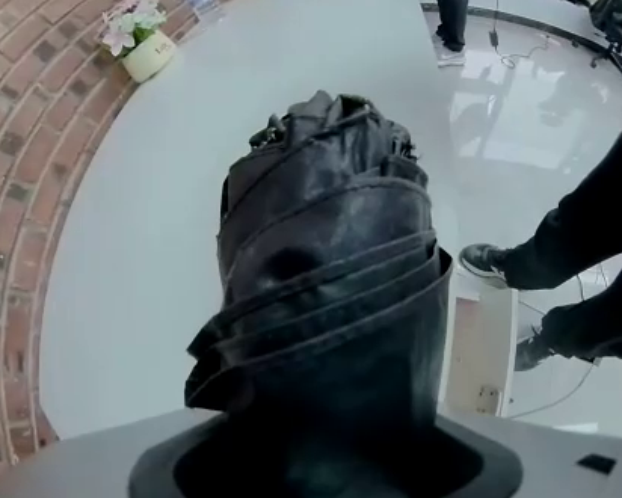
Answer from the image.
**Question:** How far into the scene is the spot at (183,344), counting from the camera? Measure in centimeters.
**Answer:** It's about 14.9 centimeters away.

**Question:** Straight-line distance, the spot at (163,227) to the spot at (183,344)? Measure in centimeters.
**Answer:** Just about 11.3 centimeters.

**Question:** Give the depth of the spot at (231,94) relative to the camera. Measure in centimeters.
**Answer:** 24.9 centimeters, roughly.

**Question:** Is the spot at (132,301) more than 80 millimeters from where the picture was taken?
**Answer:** Yes.

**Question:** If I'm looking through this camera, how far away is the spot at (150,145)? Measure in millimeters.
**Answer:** About 276 millimeters.

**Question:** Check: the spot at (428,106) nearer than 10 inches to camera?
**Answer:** Yes.

